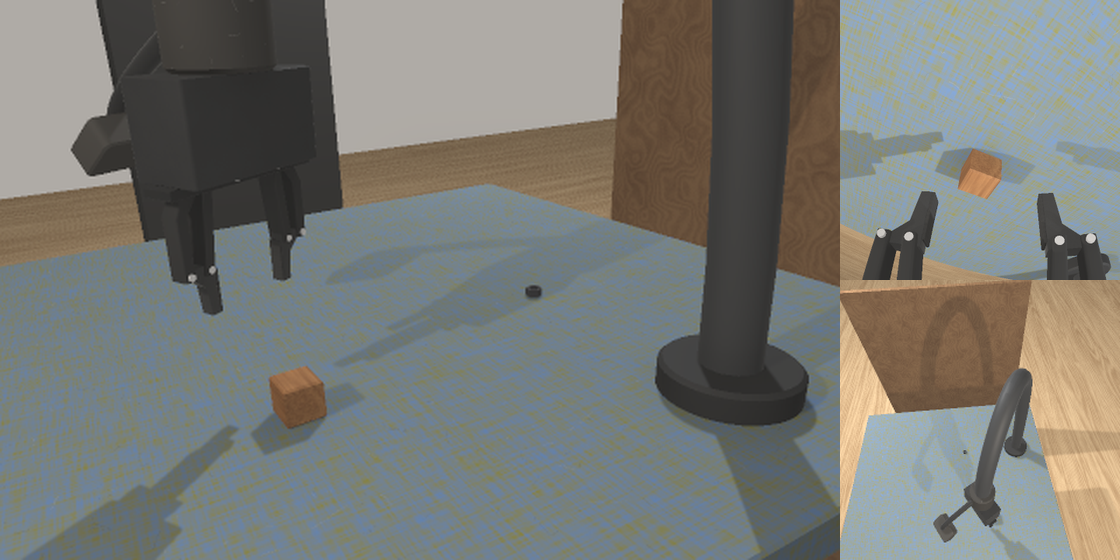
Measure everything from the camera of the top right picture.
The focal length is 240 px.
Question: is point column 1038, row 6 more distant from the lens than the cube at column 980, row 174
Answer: no

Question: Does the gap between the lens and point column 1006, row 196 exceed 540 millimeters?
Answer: no

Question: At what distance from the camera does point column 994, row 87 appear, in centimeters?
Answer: around 16.8 centimeters

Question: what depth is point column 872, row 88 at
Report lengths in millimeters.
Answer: around 175 millimeters

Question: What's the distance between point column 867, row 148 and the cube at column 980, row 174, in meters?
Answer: around 0.114 meters

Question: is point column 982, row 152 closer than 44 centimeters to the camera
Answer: yes

